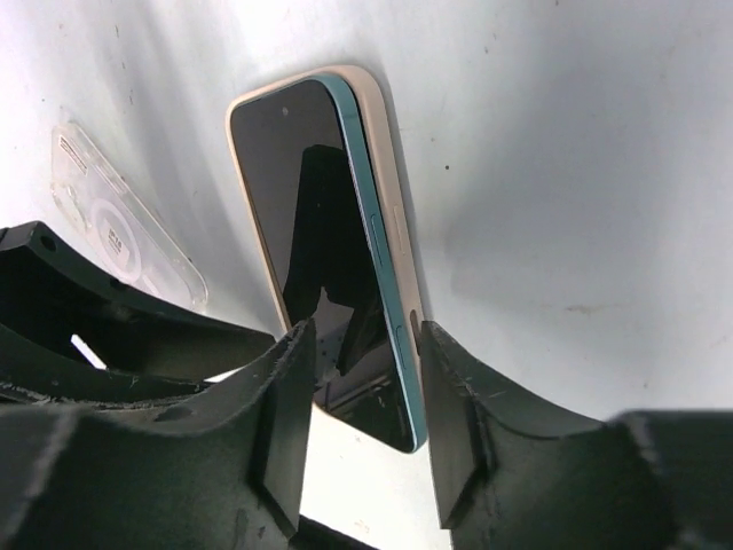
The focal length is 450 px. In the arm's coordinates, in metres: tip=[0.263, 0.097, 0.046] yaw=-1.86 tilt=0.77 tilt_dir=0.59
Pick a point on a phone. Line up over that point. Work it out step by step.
Phone: pixel (309, 134)
Going straight down, the gripper lands at: (394, 309)
Error right in the picture ≈ -0.033 m
Error up in the picture ≈ 0.058 m
Picture right, in the arm's axes = (cos(yaw), sin(yaw)) = (cos(-1.86), sin(-1.86)) = (-0.285, -0.958)
Picture up, in the arm's axes = (-sin(yaw), cos(yaw)) = (0.958, -0.285)
Move = error right * picture right + error up * picture up = -0.033 * (-0.285, -0.958) + 0.058 * (0.958, -0.285) = (0.065, 0.015) m
Goal = tip + move = (0.263, 0.097) + (0.065, 0.015) = (0.328, 0.112) m
Length of the move = sqrt(0.065^2 + 0.015^2) = 0.067 m
Already lined up (within 0.02 m)? 0.067 >= 0.02, so no
